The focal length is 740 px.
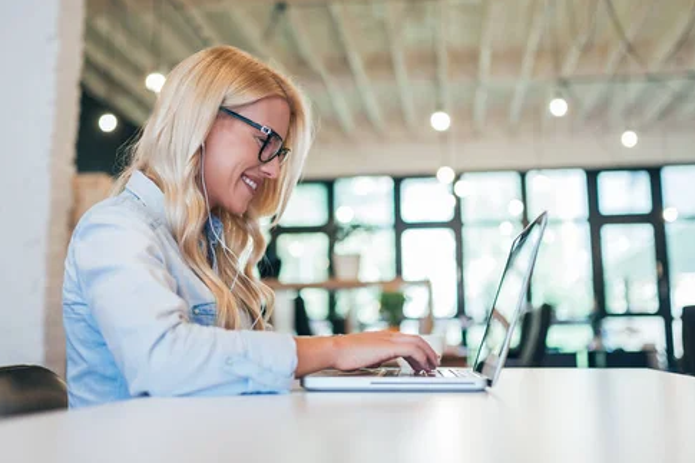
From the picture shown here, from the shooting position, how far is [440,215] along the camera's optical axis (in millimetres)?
10990

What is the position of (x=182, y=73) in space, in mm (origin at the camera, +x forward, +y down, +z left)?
(1342, -290, 303)

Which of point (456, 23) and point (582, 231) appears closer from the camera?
point (456, 23)

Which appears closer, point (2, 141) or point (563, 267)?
point (2, 141)

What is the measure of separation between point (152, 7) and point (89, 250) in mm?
5559

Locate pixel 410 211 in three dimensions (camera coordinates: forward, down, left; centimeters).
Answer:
(1109, -30, -94)

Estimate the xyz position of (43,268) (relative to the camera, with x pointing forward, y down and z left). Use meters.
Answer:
(3.20, 0.16, 1.33)

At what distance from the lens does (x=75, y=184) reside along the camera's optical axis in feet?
11.5

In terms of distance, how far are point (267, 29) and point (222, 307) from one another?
6081 millimetres

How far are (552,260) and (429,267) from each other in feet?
5.73

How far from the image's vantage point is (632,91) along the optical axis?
30.2ft

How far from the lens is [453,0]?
662 centimetres

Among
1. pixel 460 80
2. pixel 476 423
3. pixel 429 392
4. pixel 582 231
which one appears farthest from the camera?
pixel 582 231

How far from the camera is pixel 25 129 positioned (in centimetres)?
326

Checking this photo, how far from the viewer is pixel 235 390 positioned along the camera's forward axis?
40.2 inches

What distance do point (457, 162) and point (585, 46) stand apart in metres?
3.35

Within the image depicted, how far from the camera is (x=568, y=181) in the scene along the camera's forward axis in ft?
35.3

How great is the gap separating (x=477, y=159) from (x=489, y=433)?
10.5m

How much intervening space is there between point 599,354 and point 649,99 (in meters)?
4.03

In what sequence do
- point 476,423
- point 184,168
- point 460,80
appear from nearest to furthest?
point 476,423 → point 184,168 → point 460,80

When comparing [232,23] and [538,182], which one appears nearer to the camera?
[232,23]

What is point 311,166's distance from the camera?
1120cm

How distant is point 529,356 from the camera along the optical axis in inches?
214
